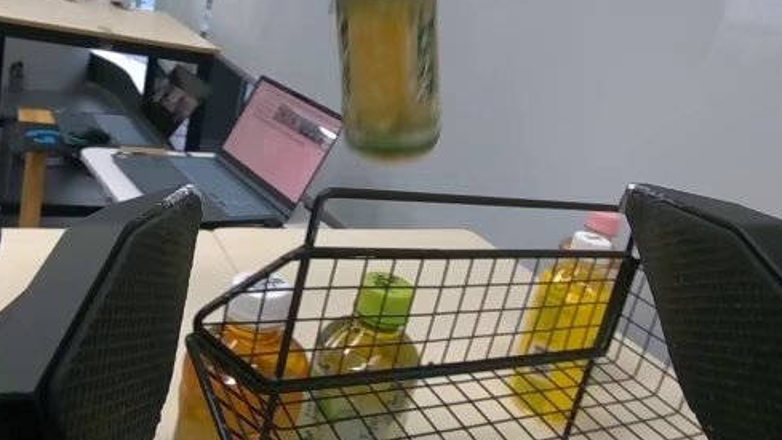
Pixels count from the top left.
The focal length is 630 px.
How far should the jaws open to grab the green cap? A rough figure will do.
A gripper closing on the green cap needs an opening of about 28 millimetres.
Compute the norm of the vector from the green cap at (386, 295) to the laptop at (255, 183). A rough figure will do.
A string stretched from the green cap at (386, 295) to the laptop at (255, 183) would measure 821 millimetres.
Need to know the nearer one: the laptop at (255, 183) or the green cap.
Between the laptop at (255, 183) and the green cap, the one closer to the camera is the green cap.
